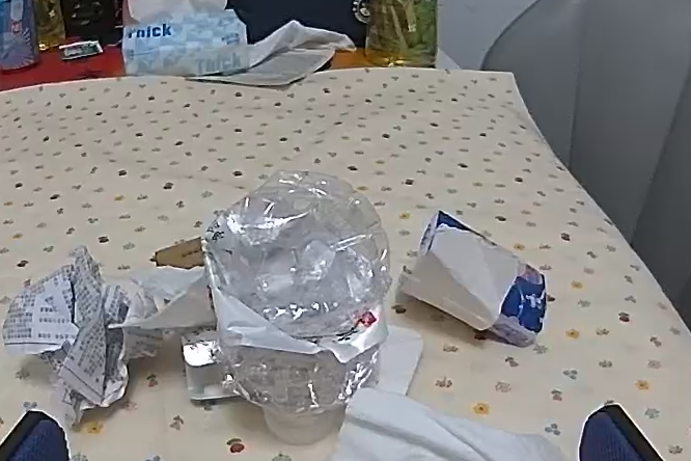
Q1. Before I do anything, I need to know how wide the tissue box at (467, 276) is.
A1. 41 millimeters, roughly.

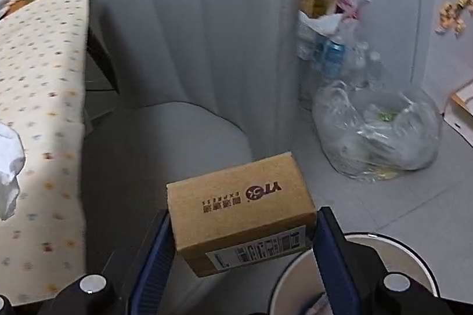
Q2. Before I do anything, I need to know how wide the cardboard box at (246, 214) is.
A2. 45 millimeters, roughly.

